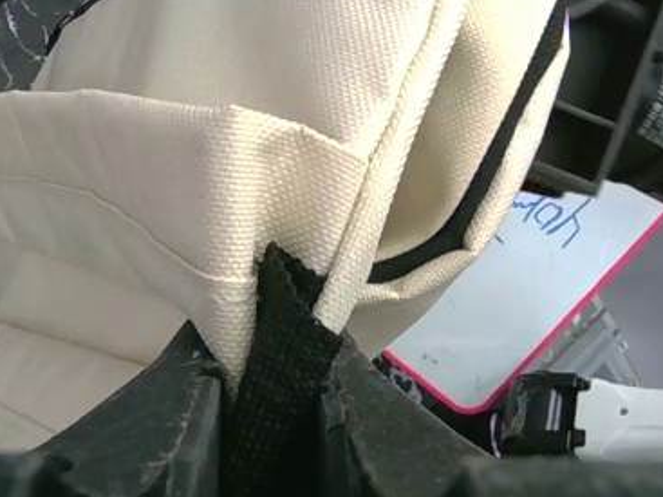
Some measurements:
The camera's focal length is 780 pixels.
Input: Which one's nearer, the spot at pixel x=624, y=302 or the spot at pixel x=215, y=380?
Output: spot at pixel x=215, y=380
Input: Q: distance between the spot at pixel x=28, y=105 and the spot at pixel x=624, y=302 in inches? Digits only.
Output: 34.6
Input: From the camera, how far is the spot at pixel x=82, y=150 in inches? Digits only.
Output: 5.4
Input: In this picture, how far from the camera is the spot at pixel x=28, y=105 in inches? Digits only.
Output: 5.8
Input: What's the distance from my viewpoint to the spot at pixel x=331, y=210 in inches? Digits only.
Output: 4.5
